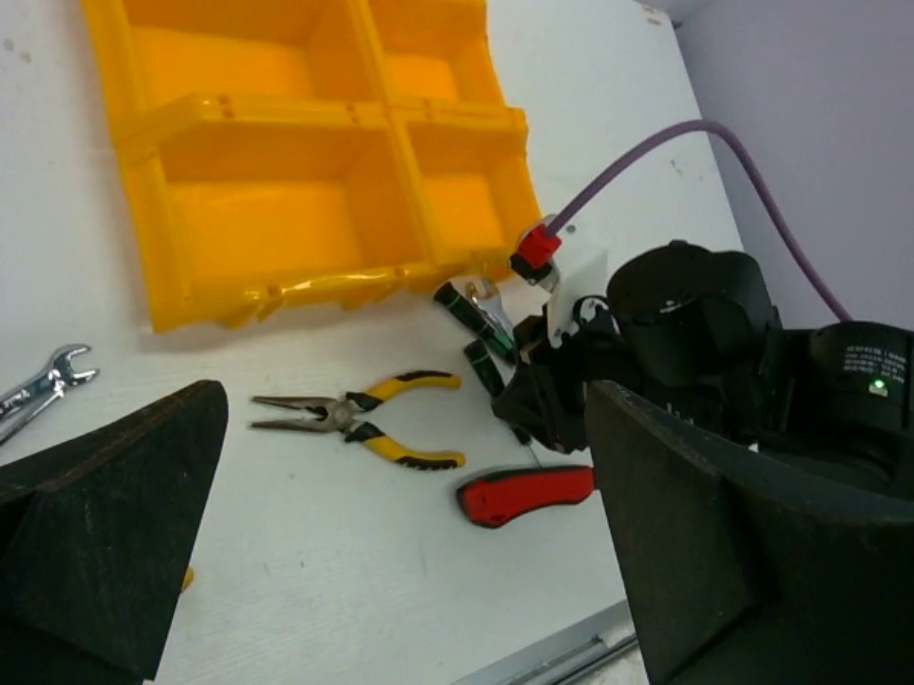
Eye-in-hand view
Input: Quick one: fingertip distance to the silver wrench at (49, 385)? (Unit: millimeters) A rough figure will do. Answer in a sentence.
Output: The Euclidean distance from the gripper fingertips to the silver wrench at (49, 385) is 278 millimeters.
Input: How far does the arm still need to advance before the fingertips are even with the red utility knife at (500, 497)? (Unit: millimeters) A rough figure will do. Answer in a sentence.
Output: The gripper's remaining advance to be level with the red utility knife at (500, 497) is 104 millimeters.
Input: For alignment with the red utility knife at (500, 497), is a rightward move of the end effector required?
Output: yes
